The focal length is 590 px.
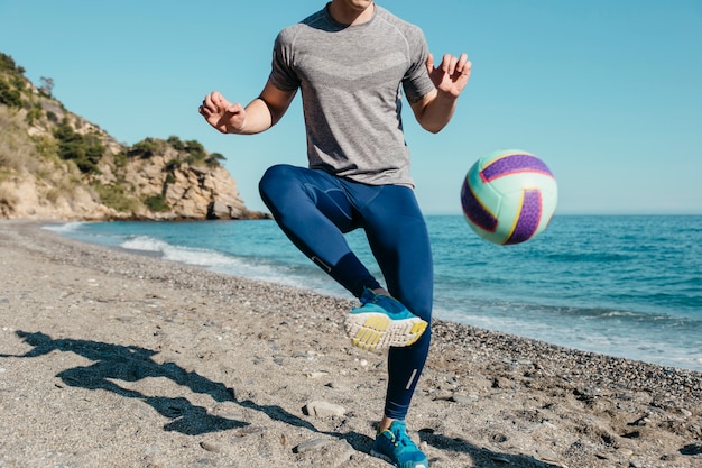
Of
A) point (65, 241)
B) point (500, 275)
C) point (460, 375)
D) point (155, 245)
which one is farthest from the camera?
point (155, 245)

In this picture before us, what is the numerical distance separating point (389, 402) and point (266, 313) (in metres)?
5.69

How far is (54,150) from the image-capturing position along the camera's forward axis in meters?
64.2

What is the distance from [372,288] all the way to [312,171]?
744mm

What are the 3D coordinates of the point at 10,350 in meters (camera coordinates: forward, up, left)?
(4.77, -0.94, 2.74)

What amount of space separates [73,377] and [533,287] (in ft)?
49.6

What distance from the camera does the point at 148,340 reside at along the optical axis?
5.79m

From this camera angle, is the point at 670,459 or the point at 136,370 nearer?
the point at 670,459

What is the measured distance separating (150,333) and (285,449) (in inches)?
128

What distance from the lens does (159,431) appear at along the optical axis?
3.39 m

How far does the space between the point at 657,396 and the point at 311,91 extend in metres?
4.75

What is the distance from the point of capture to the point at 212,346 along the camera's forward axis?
591cm

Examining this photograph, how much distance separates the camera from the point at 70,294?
8094 millimetres

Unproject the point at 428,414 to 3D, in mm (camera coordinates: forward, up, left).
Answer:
(4387, -1335, -576)

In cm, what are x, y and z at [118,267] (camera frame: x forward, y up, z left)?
(1521, -86, 597)

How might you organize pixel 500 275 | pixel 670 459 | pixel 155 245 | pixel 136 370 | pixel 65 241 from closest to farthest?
1. pixel 670 459
2. pixel 136 370
3. pixel 500 275
4. pixel 65 241
5. pixel 155 245

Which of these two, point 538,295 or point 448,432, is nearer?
point 448,432

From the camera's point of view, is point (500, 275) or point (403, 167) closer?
point (403, 167)

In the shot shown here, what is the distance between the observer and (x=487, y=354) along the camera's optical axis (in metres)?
7.36

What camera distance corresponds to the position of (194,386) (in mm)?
4480

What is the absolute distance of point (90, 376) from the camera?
171 inches

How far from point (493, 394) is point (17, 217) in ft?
163

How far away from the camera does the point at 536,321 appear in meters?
11.4
